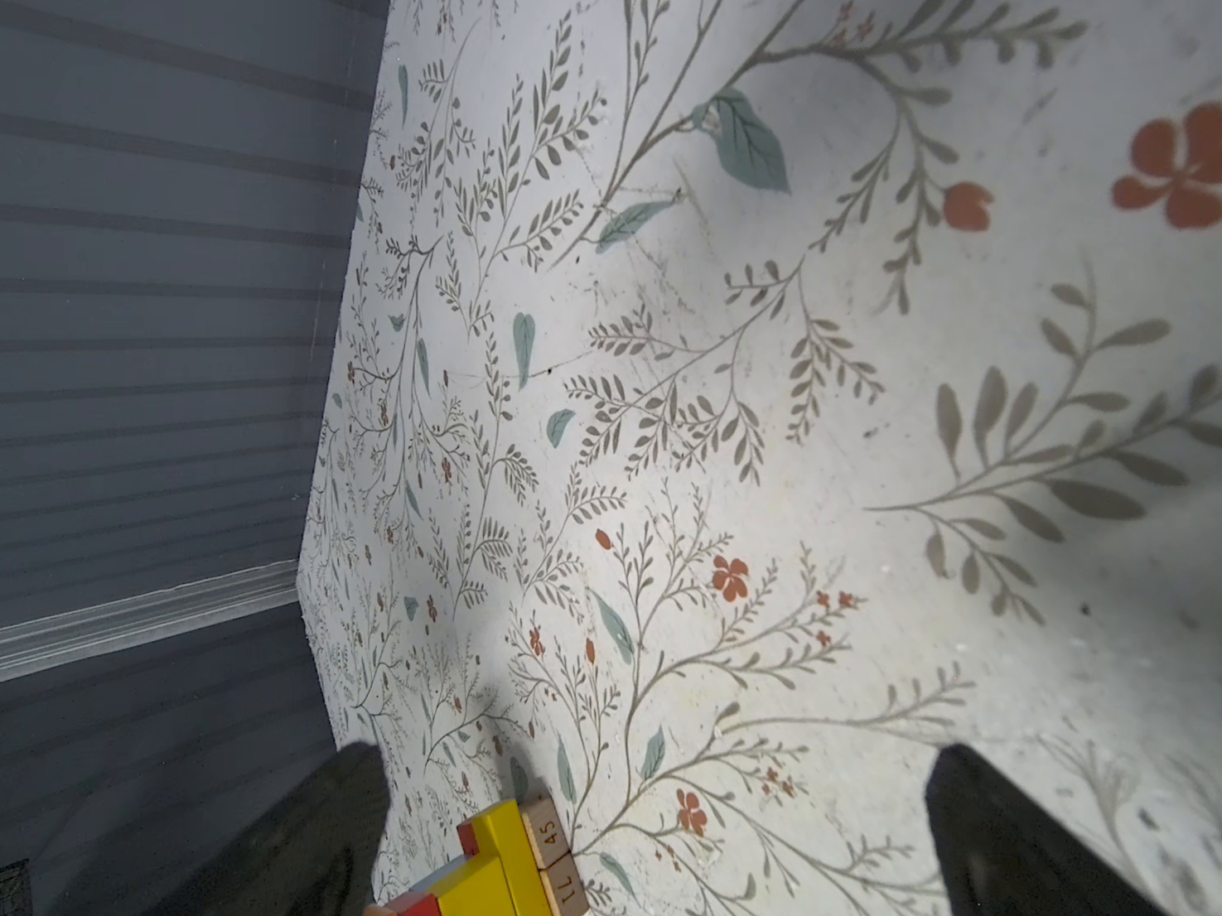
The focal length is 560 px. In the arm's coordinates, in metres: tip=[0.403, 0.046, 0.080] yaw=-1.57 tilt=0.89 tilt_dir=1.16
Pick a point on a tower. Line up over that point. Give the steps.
Tower: at (485, 892)
Going straight down, the gripper lands at: (859, 640)
Offset right in the picture ≈ -0.154 m
Offset up in the picture ≈ -0.158 m
Picture right, in the arm's axes = (cos(yaw), sin(yaw)) = (cos(-1.57), sin(-1.57)) = (0.001, -1.000)
Picture up, in the arm's axes = (-sin(yaw), cos(yaw)) = (1.000, 0.001)
Move = offset right × picture right + offset up × picture up = -0.154 × (0.001, -1.000) + (-0.158) × (1.000, 0.001) = (-0.158, 0.154) m
New position = tip + move = (0.403, 0.046) + (-0.158, 0.154) = (0.245, 0.200) m
Length of the move = √((-0.158)² + 0.154²) = 0.221 m
Lined up to begin with (within 0.02 m)? 0.221 ≥ 0.02, so no
